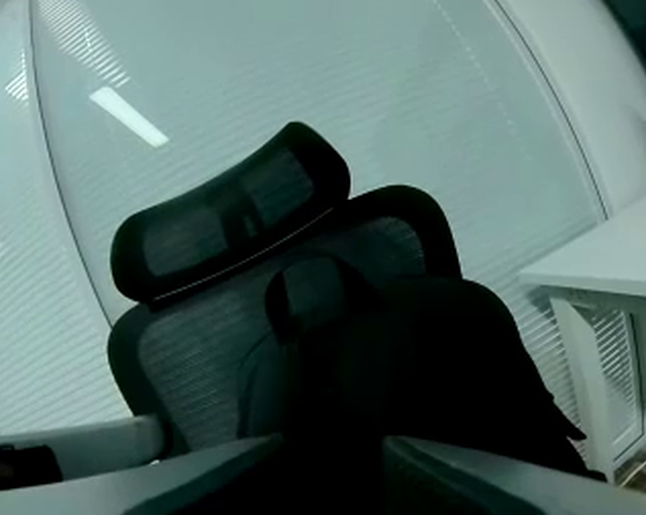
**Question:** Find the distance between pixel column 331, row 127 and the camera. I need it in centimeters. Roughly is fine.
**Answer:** 63 centimetres

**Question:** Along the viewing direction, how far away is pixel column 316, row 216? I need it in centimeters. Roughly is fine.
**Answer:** 40 centimetres

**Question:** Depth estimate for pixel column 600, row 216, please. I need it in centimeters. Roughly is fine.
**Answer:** 63 centimetres

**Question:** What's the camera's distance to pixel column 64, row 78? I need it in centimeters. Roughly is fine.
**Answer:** 61 centimetres

